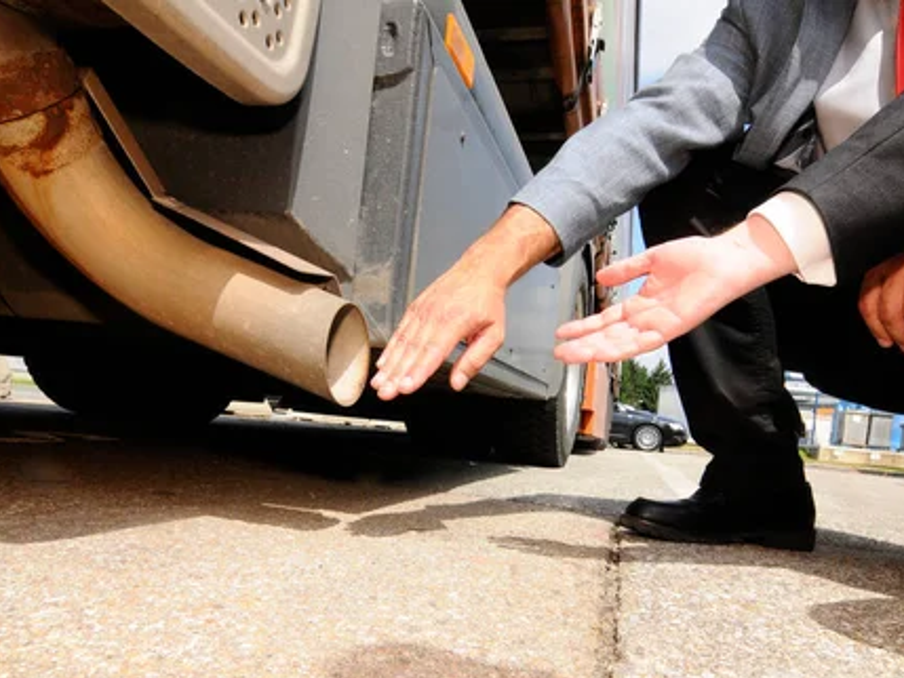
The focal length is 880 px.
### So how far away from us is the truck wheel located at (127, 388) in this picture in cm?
Roughly 213.2 centimeters

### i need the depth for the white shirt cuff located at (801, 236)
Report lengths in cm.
Roughly 75.7 centimeters

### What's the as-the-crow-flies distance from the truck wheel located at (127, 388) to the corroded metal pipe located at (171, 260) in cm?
Roughly 141.5 centimeters

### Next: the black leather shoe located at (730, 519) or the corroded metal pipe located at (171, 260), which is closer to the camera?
The corroded metal pipe

